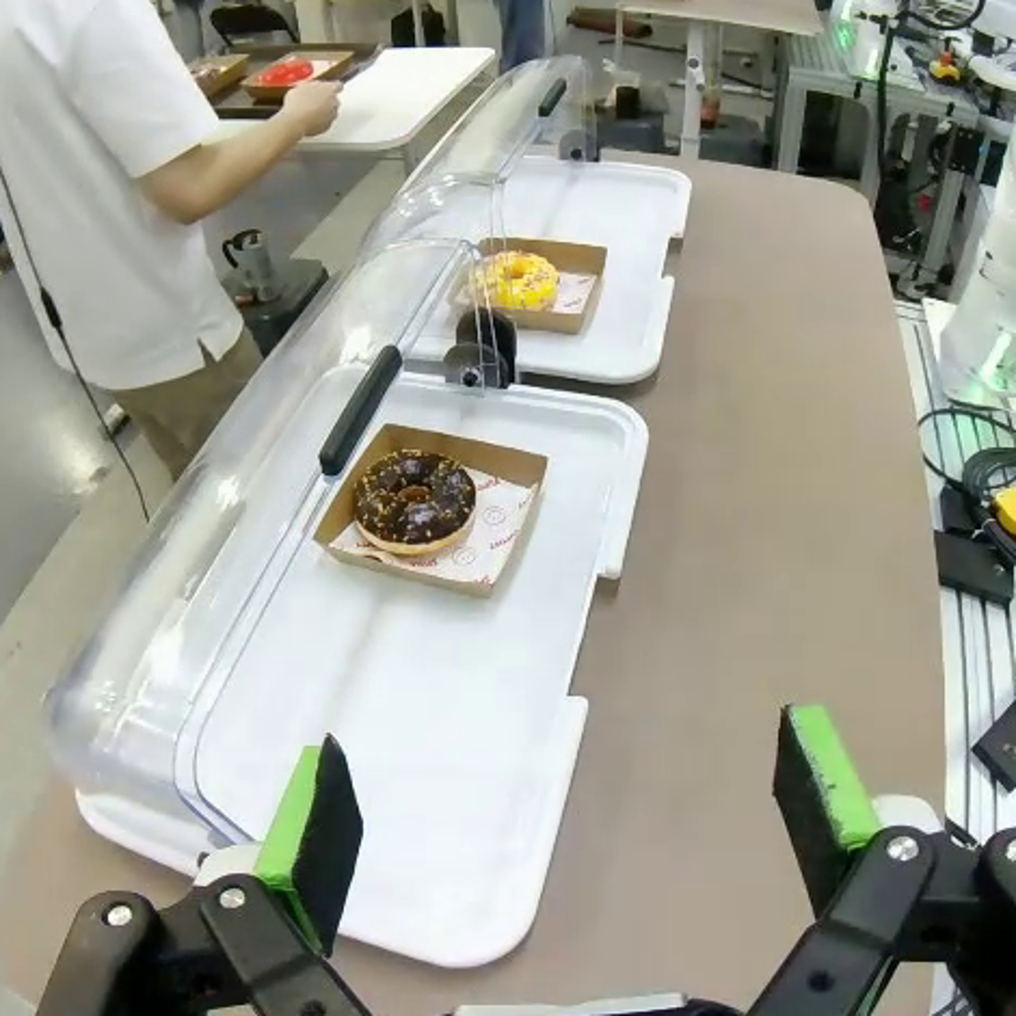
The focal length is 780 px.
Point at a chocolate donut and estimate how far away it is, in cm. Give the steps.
Position in the image: (416, 493)
Endpoints: (356, 489), (473, 508)
Span in pixels = √((473 − 356)² + (508 − 489)²) = 119 px
True span ≈ 8.9 cm
Depth = focal length × true span ÷ span in pixels = 780 × 8.9 ÷ 119 = 58.3 cm
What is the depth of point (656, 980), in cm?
38.3
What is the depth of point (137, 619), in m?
0.359
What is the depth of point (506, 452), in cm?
61.0
